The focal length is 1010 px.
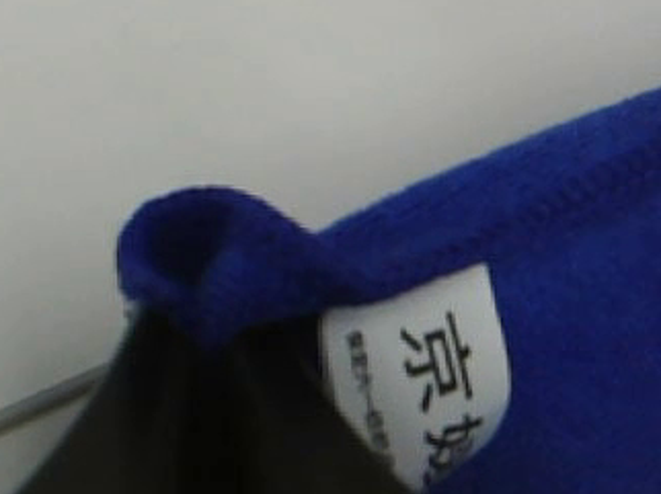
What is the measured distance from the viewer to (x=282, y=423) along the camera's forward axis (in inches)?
3.59

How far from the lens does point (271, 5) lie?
0.221 m

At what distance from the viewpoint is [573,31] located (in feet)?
0.733

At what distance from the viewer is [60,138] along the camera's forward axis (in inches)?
7.89

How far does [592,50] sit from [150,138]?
96 millimetres

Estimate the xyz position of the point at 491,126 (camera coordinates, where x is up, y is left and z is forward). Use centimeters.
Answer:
(2.5, -3.2, 21.0)

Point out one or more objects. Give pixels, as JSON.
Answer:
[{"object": "white tag", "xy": [417, 380]}]

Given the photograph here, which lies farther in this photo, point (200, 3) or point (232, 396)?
point (200, 3)

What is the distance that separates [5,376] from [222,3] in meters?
0.094

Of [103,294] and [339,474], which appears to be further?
[103,294]

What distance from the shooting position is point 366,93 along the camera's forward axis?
0.211 metres

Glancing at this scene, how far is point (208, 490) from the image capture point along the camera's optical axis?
0.114 meters

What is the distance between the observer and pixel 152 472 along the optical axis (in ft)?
0.271

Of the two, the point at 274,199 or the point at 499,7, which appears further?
the point at 499,7

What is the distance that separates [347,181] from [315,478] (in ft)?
0.398

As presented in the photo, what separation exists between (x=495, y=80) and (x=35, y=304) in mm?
104

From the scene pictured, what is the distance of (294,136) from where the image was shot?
205mm

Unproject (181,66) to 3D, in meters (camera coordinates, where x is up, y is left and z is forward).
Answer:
(0.038, 0.031, 0.211)
